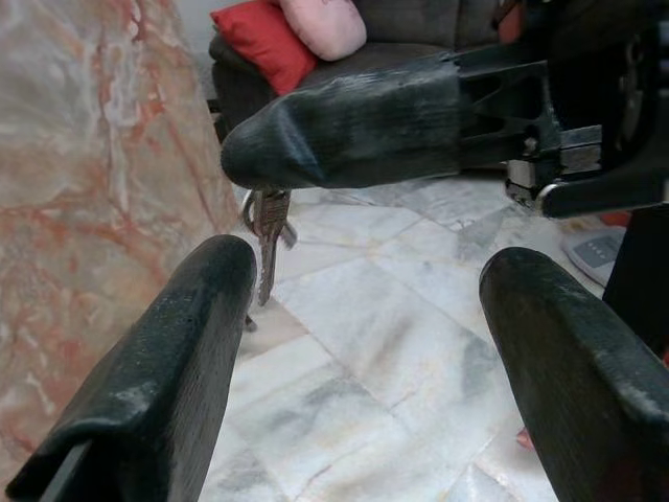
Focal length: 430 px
The estimated depth of the keys at x=267, y=231 from the camera is 134 mm.
The estimated depth of the point at x=578, y=134 from the camera is 94 mm.
The estimated depth of the point at x=281, y=435 from the camera is 895 mm.
The estimated depth of the point at x=74, y=338 from the camera is 631 mm.
The estimated depth of the point at x=250, y=127 from the camera is 111 mm.
The estimated depth of the point at x=300, y=357 from the camera is 1051 mm.
The range from the camera to the point at x=59, y=409 is 606 mm.
From where the picture was taken, the point at x=199, y=463 is about 67 mm away.
